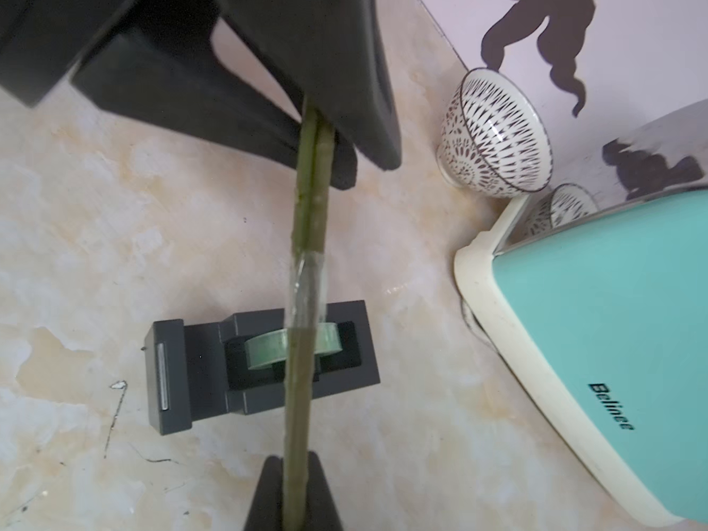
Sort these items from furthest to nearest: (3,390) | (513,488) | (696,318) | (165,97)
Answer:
(513,488), (696,318), (3,390), (165,97)

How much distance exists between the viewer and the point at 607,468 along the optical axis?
1.106 feet

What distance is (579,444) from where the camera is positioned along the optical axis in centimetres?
33.6

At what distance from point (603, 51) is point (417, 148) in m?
0.24

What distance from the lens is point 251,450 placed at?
199 mm

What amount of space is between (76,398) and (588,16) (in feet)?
1.84

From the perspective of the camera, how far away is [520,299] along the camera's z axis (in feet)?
0.99

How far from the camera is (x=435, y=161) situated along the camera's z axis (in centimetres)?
37.5

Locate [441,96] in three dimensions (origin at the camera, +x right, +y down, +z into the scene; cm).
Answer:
(8.9, -16.9, 41.0)

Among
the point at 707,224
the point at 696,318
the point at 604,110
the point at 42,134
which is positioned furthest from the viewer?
the point at 604,110

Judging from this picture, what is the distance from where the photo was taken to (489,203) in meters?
0.41

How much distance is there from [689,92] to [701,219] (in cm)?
29.5

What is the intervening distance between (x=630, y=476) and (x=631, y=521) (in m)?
0.09

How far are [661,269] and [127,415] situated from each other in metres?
0.31

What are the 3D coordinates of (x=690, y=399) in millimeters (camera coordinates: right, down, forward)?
(213, 82, 272)

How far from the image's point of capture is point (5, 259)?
153 mm

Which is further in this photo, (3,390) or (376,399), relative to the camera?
(376,399)

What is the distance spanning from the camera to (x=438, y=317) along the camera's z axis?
318 mm

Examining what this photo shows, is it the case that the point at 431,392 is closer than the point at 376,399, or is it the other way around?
the point at 376,399

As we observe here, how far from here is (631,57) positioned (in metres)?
0.43

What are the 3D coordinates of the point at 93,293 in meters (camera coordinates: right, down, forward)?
(-0.142, 0.014, 0.172)

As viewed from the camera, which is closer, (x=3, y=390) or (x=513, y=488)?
(x=3, y=390)

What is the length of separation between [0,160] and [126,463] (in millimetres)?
165
